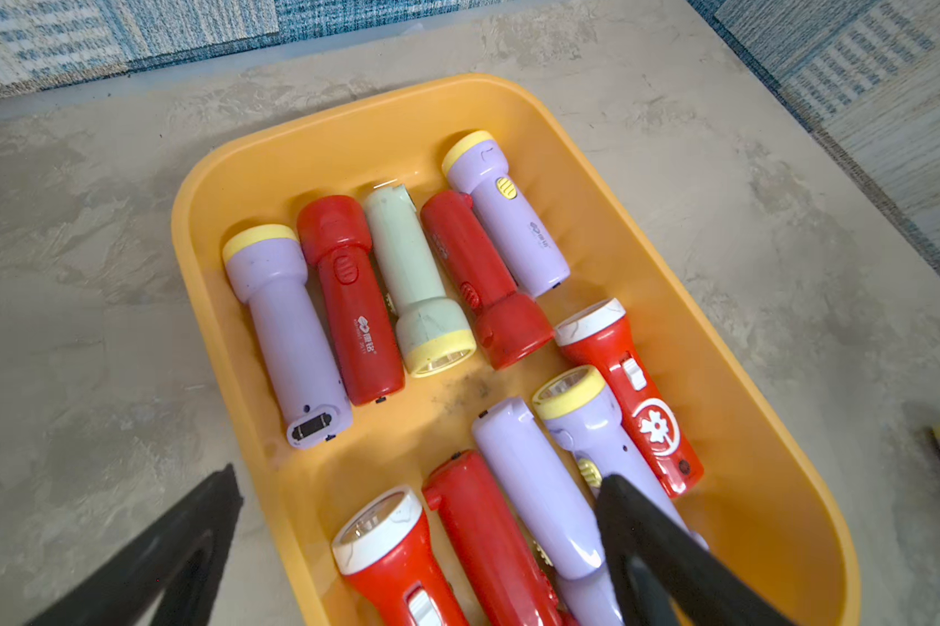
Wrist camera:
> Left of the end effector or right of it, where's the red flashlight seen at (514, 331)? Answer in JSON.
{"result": "right"}
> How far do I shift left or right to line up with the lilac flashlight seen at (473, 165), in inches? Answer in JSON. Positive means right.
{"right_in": 1.5}
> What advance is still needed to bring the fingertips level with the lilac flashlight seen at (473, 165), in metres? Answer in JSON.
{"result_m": 0.219}
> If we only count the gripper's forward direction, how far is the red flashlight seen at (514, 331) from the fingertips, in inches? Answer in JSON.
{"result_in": 5.0}
